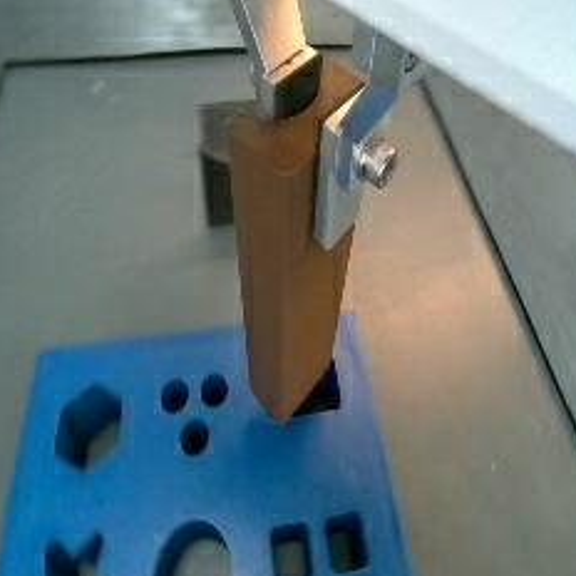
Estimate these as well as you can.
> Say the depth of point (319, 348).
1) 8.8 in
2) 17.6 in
1
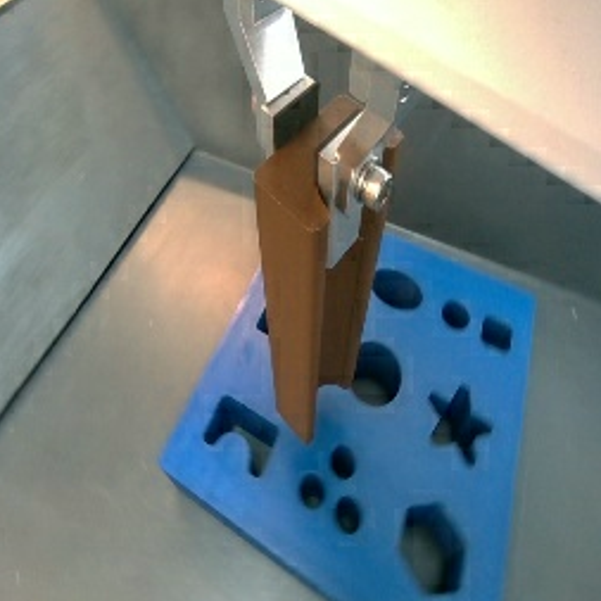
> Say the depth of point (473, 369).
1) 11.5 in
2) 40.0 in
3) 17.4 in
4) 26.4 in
1
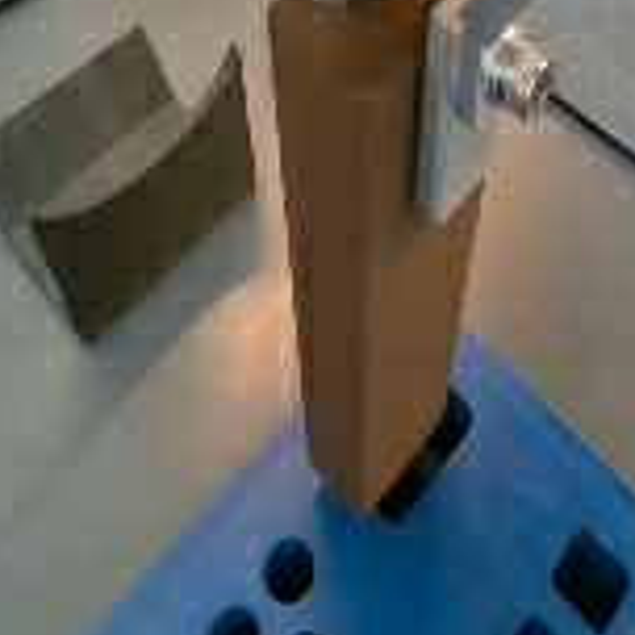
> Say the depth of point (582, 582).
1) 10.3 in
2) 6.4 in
1
